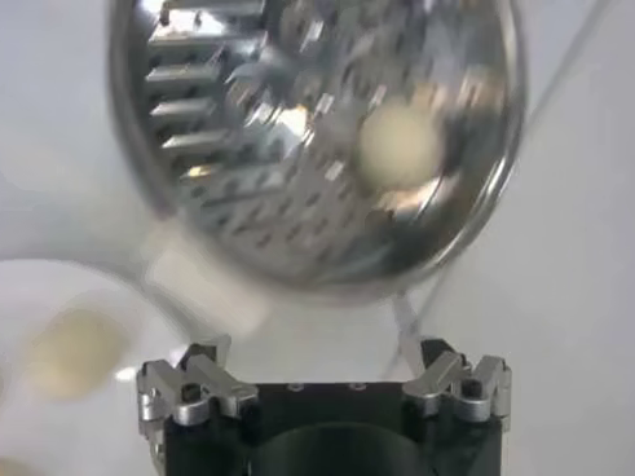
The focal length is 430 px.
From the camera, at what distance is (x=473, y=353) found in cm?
55.9

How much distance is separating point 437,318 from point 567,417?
260 millimetres

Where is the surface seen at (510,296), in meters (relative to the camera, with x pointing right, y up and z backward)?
(0.255, -0.078, -0.577)

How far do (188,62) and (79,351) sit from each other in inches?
11.06

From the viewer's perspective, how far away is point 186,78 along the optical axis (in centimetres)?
29.6

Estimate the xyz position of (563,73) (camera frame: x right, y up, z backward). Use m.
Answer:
(0.344, 0.231, -0.616)

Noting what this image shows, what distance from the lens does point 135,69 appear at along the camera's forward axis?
10.88 inches

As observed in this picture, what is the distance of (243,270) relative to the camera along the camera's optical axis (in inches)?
10.26

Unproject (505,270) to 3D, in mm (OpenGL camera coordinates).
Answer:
(246, -44, -574)

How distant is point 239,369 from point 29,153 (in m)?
0.288

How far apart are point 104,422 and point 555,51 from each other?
723 mm

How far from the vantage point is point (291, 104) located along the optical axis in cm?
33.0

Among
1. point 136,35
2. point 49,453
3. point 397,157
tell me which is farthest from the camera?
point 49,453

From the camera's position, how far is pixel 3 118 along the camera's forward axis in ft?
1.194

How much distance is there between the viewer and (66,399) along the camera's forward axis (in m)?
0.388

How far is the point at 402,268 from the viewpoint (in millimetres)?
314

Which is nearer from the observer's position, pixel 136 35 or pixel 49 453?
pixel 136 35

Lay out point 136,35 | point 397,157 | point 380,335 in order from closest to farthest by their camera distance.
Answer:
point 136,35 → point 397,157 → point 380,335

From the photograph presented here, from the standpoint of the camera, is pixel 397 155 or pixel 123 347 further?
pixel 123 347

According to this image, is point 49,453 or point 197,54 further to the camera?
point 49,453

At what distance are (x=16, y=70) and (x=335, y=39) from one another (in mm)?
283

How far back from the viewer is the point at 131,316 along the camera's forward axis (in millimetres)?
402

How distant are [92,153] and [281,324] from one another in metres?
0.254
